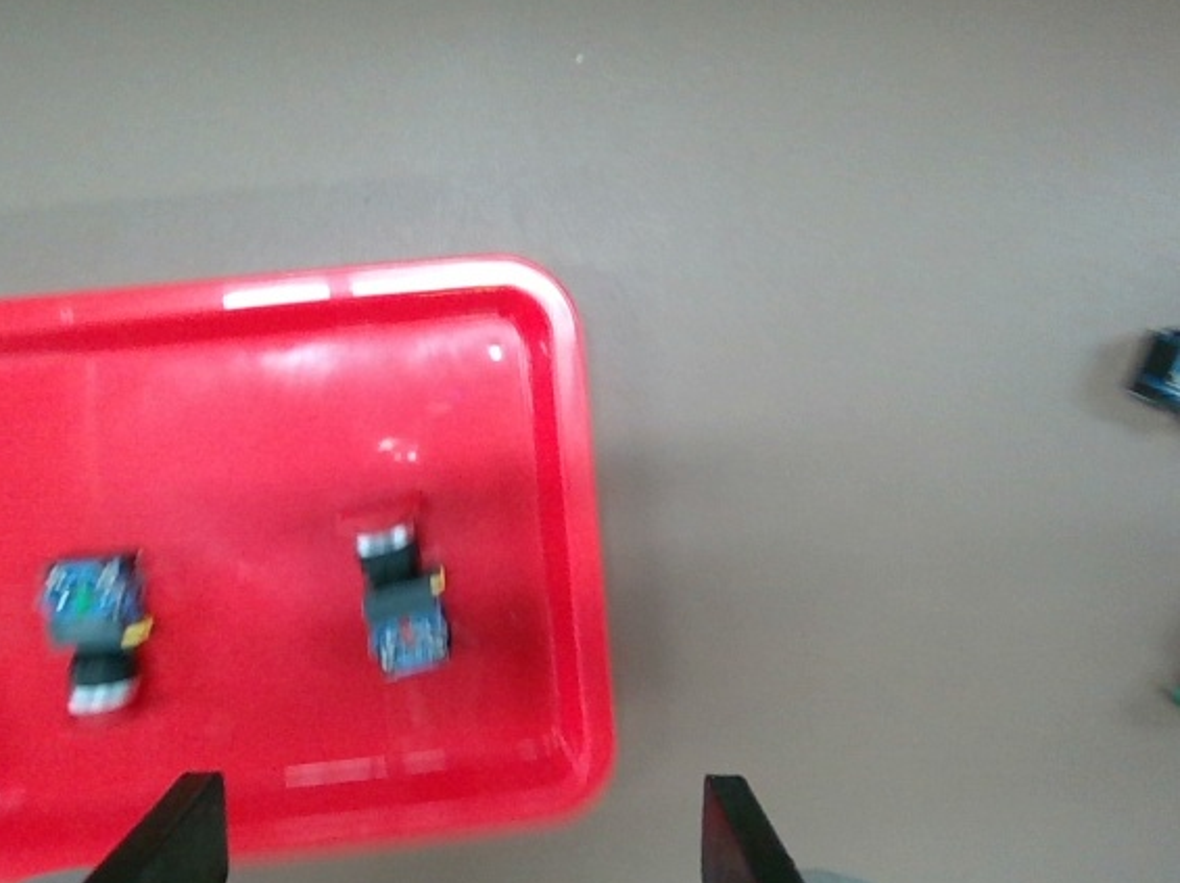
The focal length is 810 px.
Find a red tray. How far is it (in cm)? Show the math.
Location: (207, 426)
Endpoints: (196, 284), (249, 854)
Size in pixels = √((249 - 196)² + (854 - 284)²) = 572 px
Actual size ≈ 26.1 cm
Depth = focal length · actual size / size in pixels = 810 · 26.1 / 572 = 37.0 cm
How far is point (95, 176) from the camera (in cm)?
35.9
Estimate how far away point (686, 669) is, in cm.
40.9
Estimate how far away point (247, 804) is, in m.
0.39
